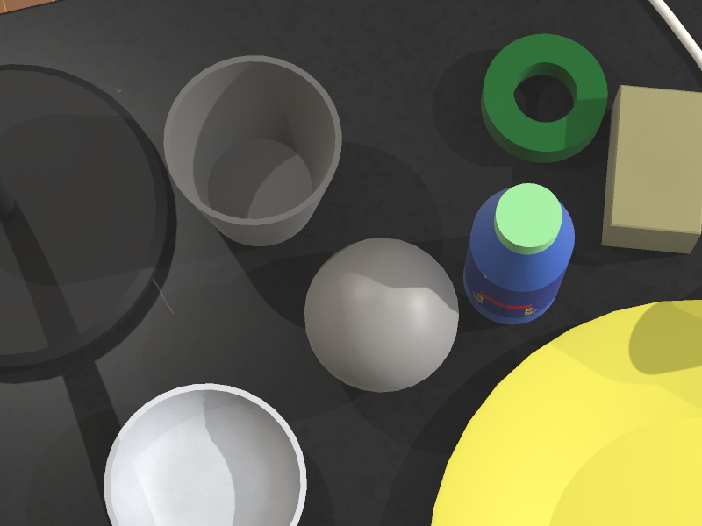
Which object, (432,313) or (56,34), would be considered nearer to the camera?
(432,313)

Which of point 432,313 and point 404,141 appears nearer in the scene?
point 432,313

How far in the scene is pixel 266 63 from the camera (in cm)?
104.4

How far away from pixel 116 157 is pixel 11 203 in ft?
0.198

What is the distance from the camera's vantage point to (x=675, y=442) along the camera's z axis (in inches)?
42.47

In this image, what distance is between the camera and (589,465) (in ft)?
3.530

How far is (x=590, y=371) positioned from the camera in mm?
1078

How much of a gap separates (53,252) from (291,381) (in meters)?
0.134

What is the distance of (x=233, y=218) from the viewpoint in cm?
102.4

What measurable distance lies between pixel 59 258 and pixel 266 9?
17.1 cm

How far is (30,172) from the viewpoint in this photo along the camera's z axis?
1.099m

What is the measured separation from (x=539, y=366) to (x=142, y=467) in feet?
0.653

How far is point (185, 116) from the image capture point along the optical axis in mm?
1051

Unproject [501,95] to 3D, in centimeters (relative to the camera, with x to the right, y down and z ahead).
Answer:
(7.6, -8.4, 110.8)

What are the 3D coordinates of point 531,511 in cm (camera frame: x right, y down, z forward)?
(8.7, 12.0, 106.7)

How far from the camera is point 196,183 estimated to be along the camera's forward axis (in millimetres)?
1085
